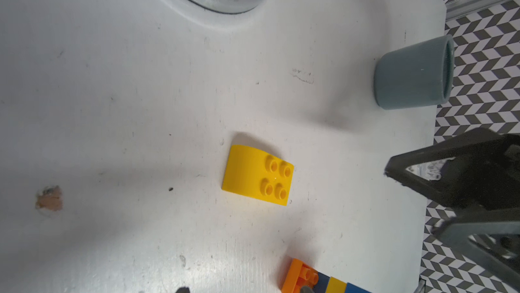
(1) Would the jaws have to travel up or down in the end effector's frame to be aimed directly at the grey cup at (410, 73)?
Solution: up
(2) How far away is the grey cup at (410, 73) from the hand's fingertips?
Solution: 338 mm
